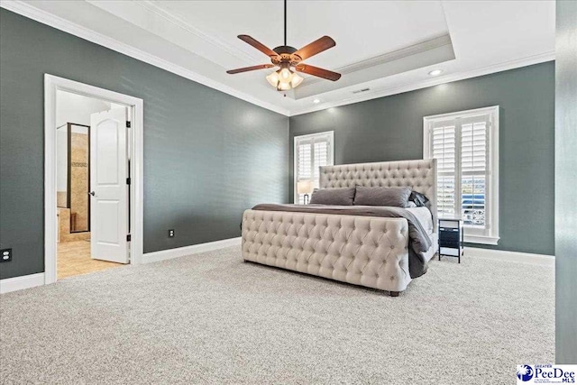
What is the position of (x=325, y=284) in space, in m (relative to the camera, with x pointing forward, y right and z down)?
(2.97, 0.39, 0.97)

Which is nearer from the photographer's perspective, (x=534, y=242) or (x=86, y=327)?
(x=86, y=327)

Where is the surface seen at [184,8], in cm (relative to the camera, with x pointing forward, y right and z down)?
(324, -119, -211)

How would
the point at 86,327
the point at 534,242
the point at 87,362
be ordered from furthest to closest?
the point at 534,242 > the point at 86,327 > the point at 87,362

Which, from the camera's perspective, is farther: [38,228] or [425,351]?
[38,228]

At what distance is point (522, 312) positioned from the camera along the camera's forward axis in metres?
2.24

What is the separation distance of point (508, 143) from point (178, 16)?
4.71m

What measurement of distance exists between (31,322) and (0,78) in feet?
7.68

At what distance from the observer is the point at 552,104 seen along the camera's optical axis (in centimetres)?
371

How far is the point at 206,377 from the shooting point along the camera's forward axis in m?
1.47

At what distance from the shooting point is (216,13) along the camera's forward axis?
3346 millimetres

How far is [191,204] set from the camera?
4527 millimetres

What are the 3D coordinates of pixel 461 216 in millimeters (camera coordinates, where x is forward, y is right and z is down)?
(4352, 2657, 375)

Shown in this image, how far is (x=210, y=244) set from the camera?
4805 millimetres

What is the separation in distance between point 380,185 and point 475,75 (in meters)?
2.16

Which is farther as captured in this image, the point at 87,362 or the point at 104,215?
the point at 104,215

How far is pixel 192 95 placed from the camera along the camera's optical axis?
4559 millimetres

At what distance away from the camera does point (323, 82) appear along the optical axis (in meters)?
5.24

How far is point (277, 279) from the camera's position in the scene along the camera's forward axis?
10.2 ft

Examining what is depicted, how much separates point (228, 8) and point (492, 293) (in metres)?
4.08

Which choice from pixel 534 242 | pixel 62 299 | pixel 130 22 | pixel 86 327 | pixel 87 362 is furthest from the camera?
pixel 534 242

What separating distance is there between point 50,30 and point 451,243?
556 cm

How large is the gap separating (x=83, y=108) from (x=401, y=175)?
693cm
